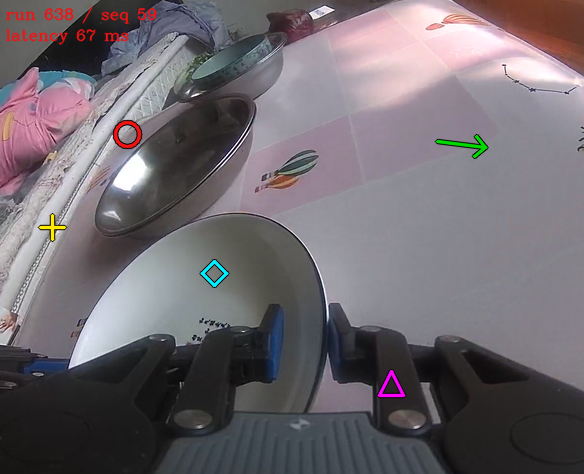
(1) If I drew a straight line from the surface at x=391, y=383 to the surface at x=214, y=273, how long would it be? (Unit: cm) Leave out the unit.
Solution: 13.9
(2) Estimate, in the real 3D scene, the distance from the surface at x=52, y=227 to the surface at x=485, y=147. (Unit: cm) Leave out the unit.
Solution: 67.2
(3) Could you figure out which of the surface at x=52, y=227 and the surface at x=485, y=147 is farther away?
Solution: surface at x=52, y=227
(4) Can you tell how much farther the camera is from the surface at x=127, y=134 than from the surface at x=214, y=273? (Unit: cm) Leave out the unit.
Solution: 46.2
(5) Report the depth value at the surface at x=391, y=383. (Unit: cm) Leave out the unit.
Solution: 6.9
